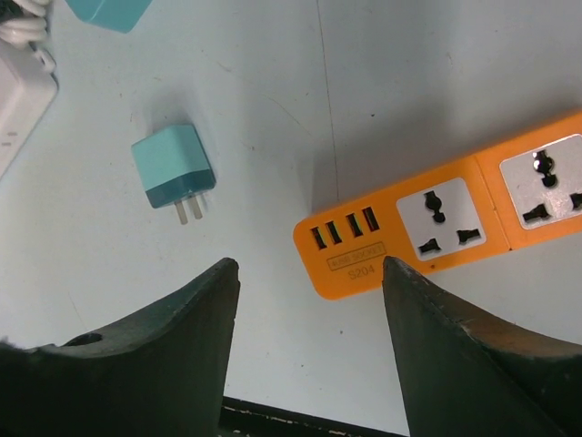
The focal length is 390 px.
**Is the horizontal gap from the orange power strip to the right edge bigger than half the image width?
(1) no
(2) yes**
(1) no

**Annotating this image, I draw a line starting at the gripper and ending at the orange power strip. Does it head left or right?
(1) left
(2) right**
(2) right

